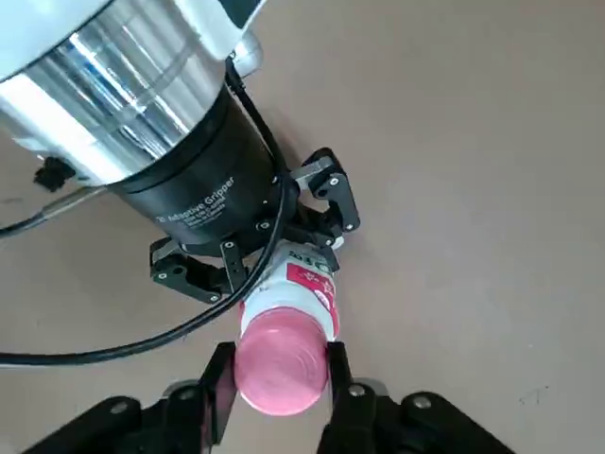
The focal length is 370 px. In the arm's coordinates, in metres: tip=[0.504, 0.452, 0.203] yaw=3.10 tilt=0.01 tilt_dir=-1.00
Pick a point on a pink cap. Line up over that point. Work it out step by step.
Pink cap: pixel (278, 370)
Going straight down, the gripper lands at: (283, 356)
Offset right in the picture: about -0.002 m
Offset up in the picture: about -0.001 m
Picture right, in the arm's axes = (cos(yaw), sin(yaw)) = (cos(3.10), sin(3.10)) = (-0.999, 0.042)
Picture up, in the arm's axes = (-sin(yaw), cos(yaw)) = (-0.042, -0.999)
Move = offset right * picture right + offset up * picture up = -0.002 * (-0.999, 0.042) + (-0.001) * (-0.042, -0.999) = (0.002, 0.001) m
Goal = tip + move = (0.504, 0.452) + (0.002, 0.001) = (0.506, 0.453) m
Length of the move = sqrt(0.002^2 + 0.001^2) = 0.002 m
Lined up before the move (within 0.02 m)? 0.002 < 0.02, so yes
